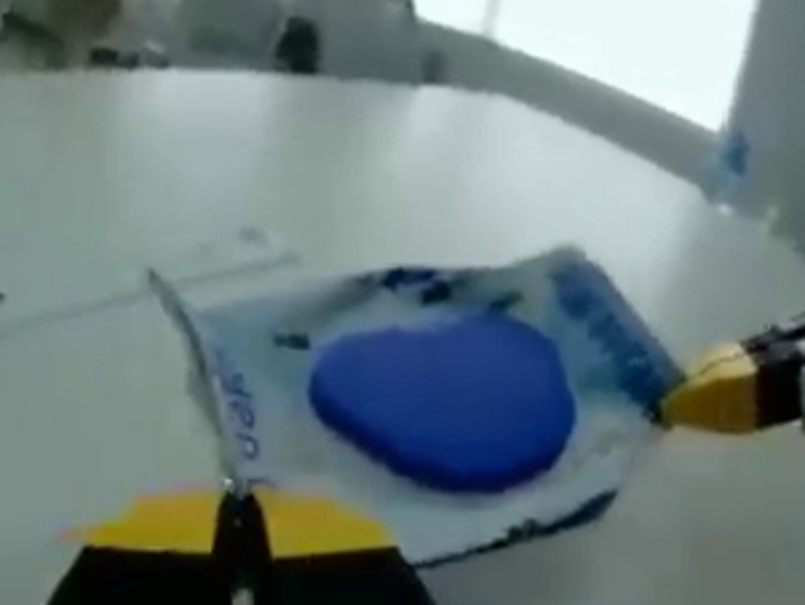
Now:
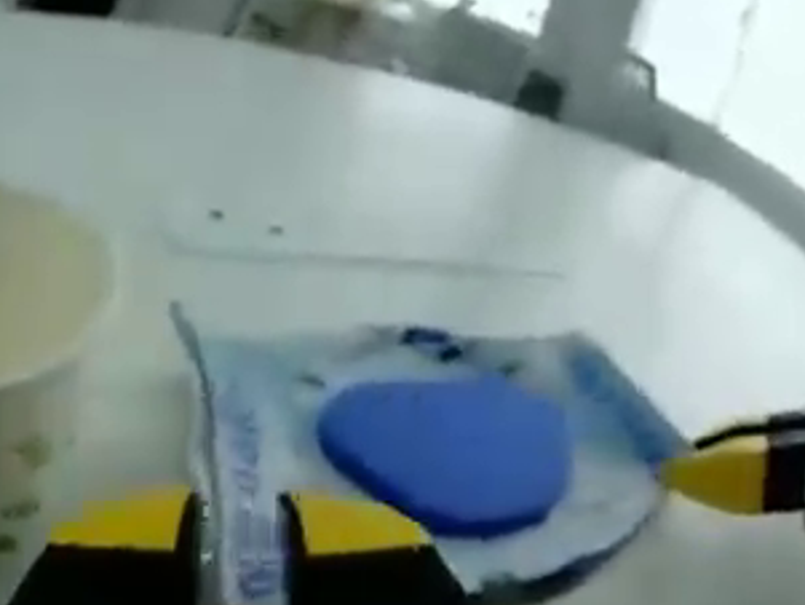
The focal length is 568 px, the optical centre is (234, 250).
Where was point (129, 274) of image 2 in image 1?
out of view
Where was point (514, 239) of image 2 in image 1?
[252, 226]
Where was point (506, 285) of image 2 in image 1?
[240, 282]
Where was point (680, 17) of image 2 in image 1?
out of view
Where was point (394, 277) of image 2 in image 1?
[119, 309]
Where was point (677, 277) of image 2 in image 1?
[443, 211]
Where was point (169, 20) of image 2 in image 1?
out of view
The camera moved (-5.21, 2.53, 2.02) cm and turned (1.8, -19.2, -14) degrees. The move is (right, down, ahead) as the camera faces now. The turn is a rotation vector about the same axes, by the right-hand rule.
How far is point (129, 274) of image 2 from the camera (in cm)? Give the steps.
Same point in image 1: out of view, so can't triangulate
Depth ≈ 24.4 cm
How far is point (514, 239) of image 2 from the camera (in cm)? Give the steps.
Same point in image 1: (252, 226)
Lens distortion: too large to triangulate
Depth ≈ 39.1 cm
